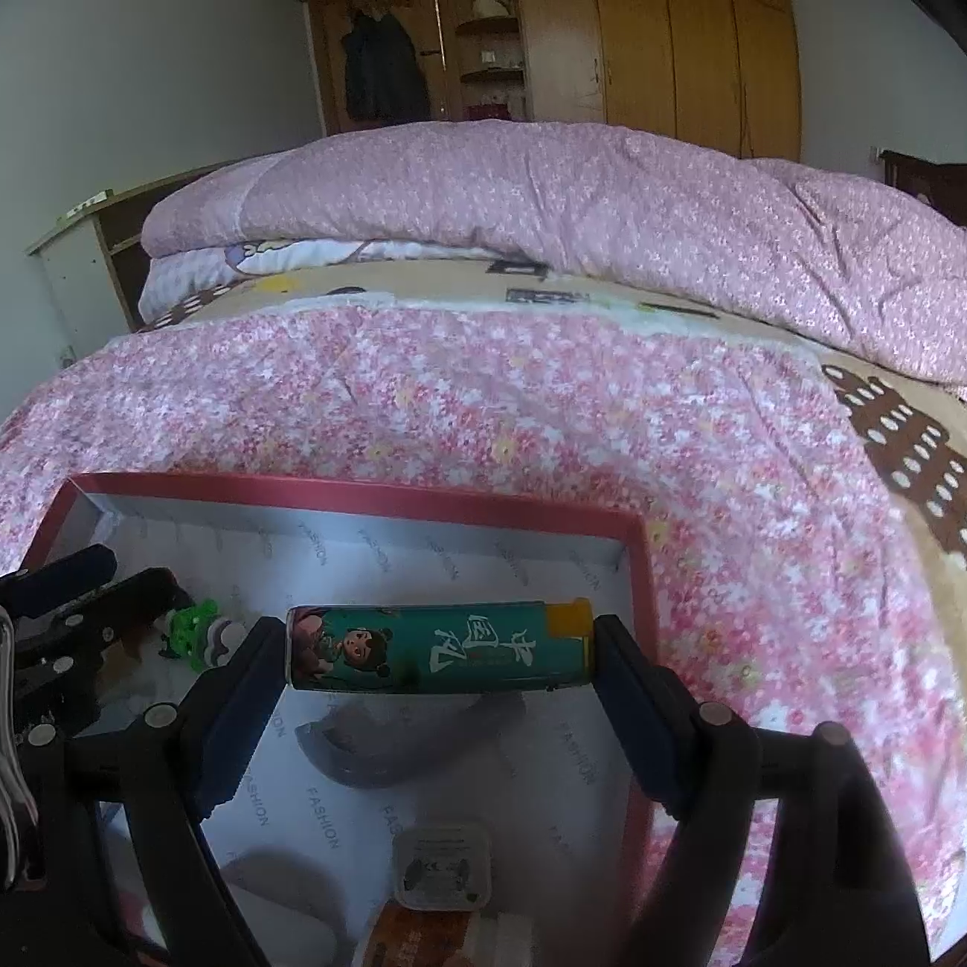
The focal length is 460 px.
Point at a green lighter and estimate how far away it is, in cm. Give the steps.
Position in the image: (441, 648)
Endpoints: (439, 605), (441, 695)
Size in pixels = √((441 - 439)² + (695 - 605)²) = 90 px
True size ≈ 2.2 cm
Depth = focal length × true size / size in pixels = 460 × 2.2 / 90 = 11.2 cm
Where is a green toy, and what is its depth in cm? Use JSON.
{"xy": [196, 622], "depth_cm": 14.9}
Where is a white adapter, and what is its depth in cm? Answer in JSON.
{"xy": [441, 867], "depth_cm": 9.0}
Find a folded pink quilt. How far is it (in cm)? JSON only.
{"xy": [590, 201], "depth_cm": 44.9}
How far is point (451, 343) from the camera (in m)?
0.333
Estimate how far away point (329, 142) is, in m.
0.567
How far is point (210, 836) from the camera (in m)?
0.117
